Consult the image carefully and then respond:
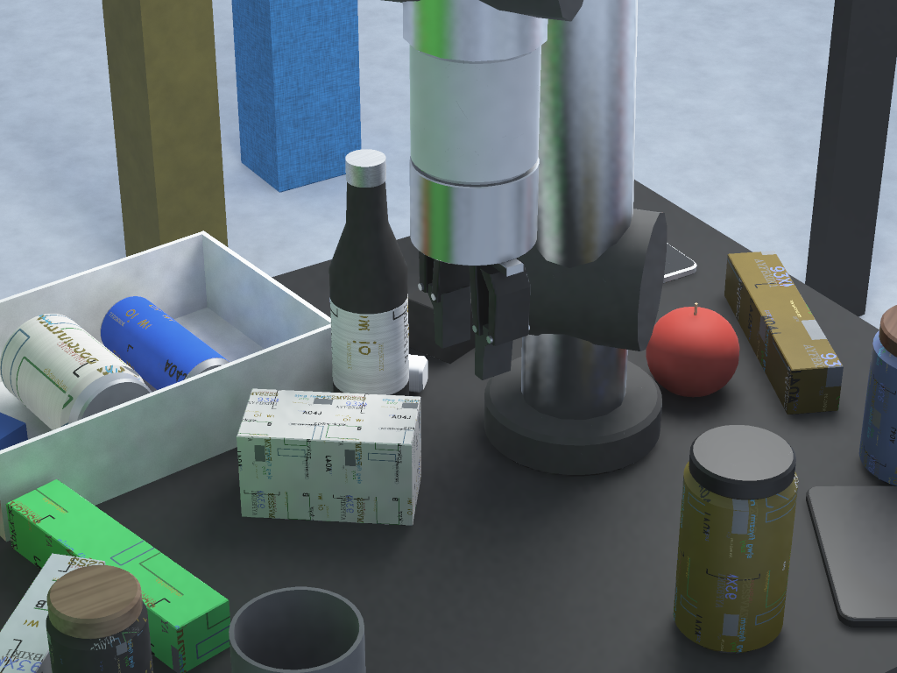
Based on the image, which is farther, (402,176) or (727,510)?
(402,176)

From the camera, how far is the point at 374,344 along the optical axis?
4.969 ft

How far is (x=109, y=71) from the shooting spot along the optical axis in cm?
304.0

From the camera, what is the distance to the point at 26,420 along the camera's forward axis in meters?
1.58

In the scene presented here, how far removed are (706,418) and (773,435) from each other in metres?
0.28

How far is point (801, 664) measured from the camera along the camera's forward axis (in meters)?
1.33

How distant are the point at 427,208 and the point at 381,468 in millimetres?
347

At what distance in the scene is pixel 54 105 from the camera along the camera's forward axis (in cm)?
377.2

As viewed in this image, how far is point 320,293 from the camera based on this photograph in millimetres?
1760

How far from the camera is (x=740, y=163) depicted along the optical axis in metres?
3.56

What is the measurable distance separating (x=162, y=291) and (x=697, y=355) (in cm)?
46.1

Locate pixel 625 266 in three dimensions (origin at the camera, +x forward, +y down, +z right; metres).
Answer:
(1.440, -0.050, 0.129)

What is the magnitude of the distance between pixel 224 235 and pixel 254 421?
5.575ft

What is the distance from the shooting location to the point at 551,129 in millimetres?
1381

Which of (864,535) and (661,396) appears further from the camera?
(661,396)

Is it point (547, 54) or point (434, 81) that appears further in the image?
point (547, 54)

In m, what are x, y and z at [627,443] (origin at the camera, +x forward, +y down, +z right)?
(1.512, 0.082, 0.136)
